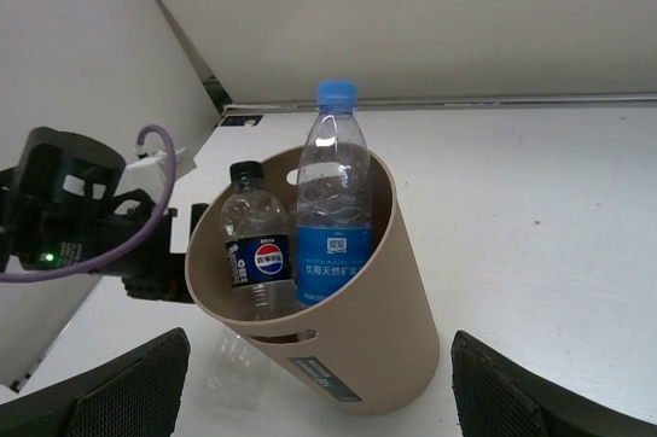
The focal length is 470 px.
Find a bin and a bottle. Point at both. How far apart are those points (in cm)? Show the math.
Bin: pixel (371, 351), depth ≈ 40.7 cm
Bottle: pixel (333, 182), depth ≈ 37.8 cm
Gap in the image plane ≈ 14.2 cm
Depth gap = 40.7 − 37.8 = 2.9 cm
Distance = √(gap in the image plane² + depth gap²) = √(14.2² + 2.9²) = 14.5 cm
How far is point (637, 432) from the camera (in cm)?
7.1
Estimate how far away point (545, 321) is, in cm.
52.0
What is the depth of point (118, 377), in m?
0.104
